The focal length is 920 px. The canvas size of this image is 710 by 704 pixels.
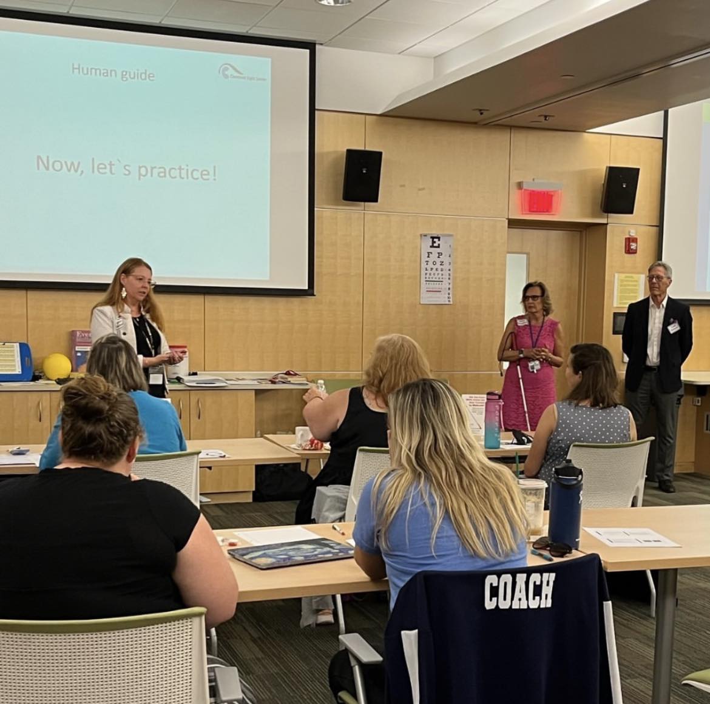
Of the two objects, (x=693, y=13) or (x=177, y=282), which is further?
(x=177, y=282)

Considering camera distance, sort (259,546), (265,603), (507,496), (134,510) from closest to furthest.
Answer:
(134,510), (507,496), (259,546), (265,603)

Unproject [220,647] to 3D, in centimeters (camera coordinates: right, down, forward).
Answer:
(-58, 128, 397)

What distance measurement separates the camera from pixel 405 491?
2219 millimetres

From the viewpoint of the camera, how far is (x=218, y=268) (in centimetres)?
703

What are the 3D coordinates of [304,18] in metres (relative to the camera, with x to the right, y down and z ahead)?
(-0.36, -2.38, 6.55)

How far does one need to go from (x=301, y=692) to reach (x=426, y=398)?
1.70 meters

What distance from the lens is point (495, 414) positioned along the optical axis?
4609 mm

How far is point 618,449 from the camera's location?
400 centimetres

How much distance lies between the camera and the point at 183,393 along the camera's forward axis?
656 centimetres

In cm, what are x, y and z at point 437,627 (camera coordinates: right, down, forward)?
(17, 56, 187)

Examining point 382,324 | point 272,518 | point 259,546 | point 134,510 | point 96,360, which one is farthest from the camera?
point 382,324

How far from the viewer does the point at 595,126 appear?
7.85 meters

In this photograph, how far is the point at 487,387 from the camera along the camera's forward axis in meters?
7.99

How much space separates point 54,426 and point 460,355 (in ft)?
16.7

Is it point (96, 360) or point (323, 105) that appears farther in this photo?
point (323, 105)

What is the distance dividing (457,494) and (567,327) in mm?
6552

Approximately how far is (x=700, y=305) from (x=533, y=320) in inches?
96.6

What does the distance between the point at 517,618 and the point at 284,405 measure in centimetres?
541

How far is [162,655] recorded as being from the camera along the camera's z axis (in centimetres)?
167

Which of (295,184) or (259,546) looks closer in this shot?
(259,546)

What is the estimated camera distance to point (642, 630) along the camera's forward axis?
14.0ft

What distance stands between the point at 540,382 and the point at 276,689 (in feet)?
12.8
